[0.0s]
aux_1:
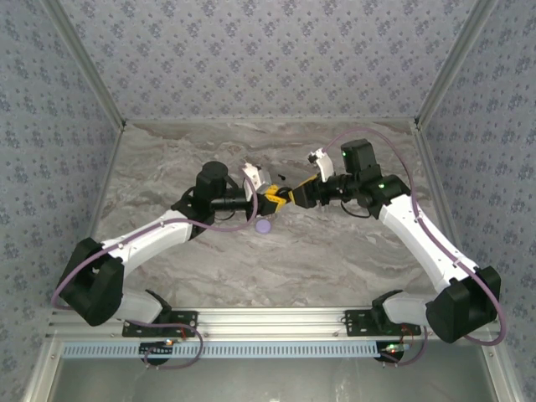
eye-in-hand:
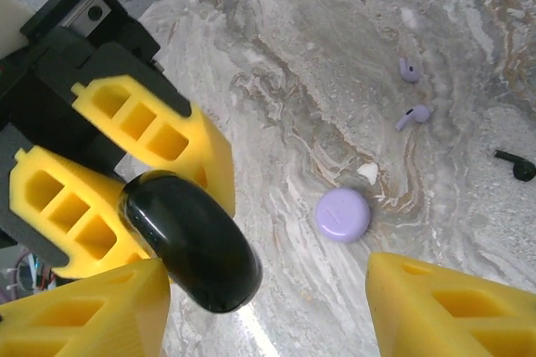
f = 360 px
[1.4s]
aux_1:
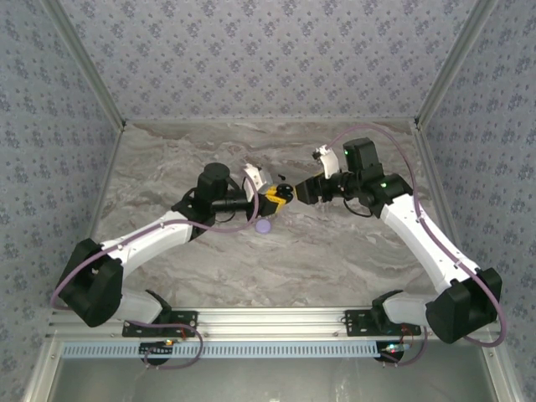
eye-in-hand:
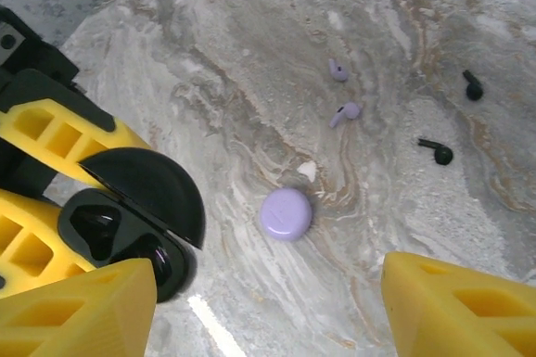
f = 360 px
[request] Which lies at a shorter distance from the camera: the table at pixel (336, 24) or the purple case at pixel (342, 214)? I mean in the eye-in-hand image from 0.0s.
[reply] purple case
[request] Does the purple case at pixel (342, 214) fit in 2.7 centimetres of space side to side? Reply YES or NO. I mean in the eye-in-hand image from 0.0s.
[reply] NO
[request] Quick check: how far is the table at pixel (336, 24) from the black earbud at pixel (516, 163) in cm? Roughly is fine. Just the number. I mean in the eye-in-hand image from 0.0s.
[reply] 25
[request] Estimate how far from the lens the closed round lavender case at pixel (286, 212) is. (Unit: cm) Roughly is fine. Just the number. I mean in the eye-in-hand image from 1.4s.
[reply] 33
